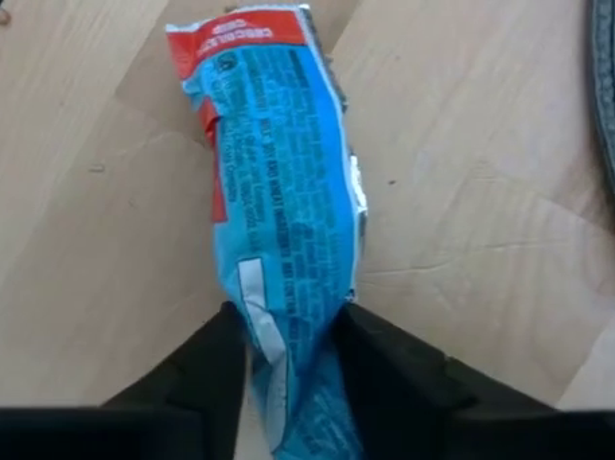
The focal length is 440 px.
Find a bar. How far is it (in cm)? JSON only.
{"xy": [268, 162], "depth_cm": 9.0}
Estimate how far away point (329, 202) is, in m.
0.090
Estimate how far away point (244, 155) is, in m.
0.090
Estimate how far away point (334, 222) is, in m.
0.089
